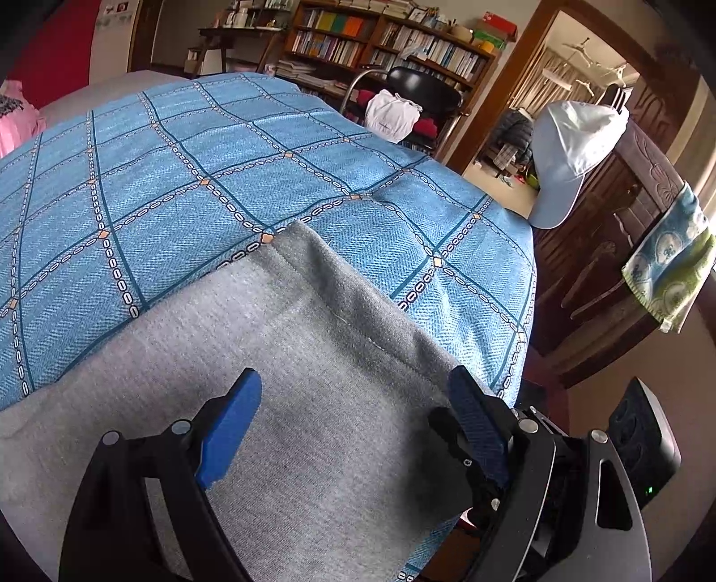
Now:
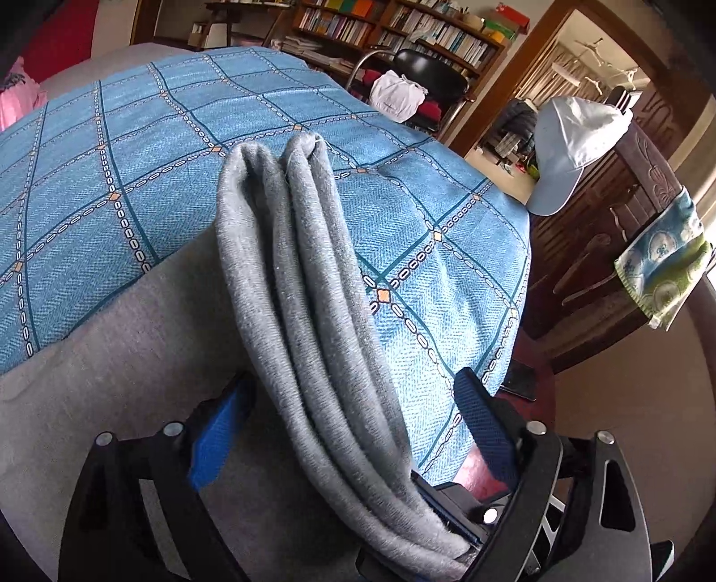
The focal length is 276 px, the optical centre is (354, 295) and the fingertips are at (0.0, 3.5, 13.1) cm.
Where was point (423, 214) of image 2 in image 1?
[421, 240]
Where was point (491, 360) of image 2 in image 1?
[498, 390]
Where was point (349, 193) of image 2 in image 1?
[341, 223]
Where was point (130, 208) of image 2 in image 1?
[119, 247]
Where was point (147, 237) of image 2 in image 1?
[134, 278]
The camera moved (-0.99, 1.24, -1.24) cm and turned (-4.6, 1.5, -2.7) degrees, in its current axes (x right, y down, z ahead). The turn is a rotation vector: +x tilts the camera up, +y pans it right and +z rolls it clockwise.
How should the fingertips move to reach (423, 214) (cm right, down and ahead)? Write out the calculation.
Match in image 1: (421, 240)
Lens distortion: small
Corrected for the turn = (421, 240) rotated by (4.6, -1.5, 2.7) degrees = (418, 220)
Disparity in y = 220 − 214 = 6 px, too small to triangulate
Depth ≈ 30.1 cm
Right of the camera ≈ 7.8 cm
Down from the camera ≈ -9.3 cm
From the fingertips = (right, down, depth) − fingertips = (7.8, -9.3, 30.1) − (0.0, 3.5, 13.1) = (7.8, -12.8, 17.0) cm
Between the fingers? no
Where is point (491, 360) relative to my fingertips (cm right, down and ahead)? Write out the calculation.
Match in image 1: (498, 390)
Lens distortion: too large to triangulate
Depth ≈ 24.4 cm
Right of the camera ≈ 13.5 cm
Down from the camera ≈ 6.4 cm
From the fingertips = (right, down, depth) − fingertips = (13.5, 6.4, 24.4) − (0.0, 3.5, 13.1) = (13.5, 2.9, 11.3) cm
Between the fingers? no
